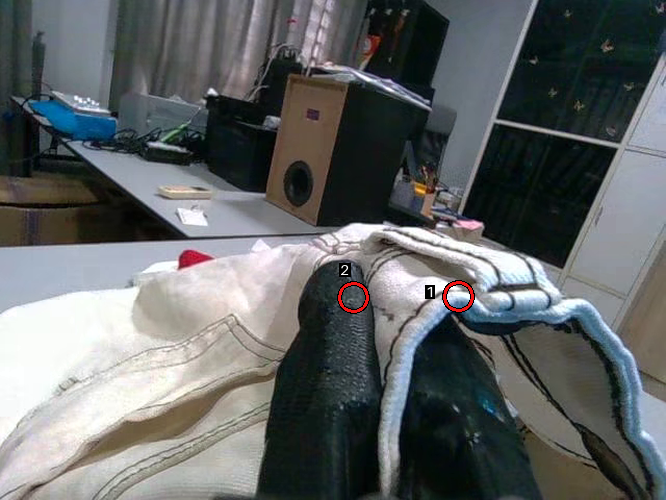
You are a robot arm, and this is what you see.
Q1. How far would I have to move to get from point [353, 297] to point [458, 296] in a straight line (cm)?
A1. 1.8 centimeters

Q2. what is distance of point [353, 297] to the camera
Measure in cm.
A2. 7.2 centimeters

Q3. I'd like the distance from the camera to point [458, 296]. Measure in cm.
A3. 6.4 centimeters

